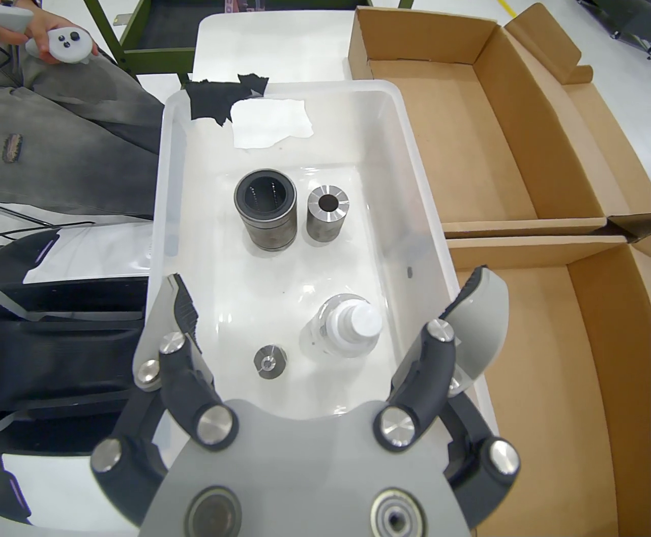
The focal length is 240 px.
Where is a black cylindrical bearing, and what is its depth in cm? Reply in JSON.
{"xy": [265, 195], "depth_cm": 22.8}
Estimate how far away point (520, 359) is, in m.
0.23
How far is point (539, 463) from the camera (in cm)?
20.4
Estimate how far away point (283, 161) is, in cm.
28.0
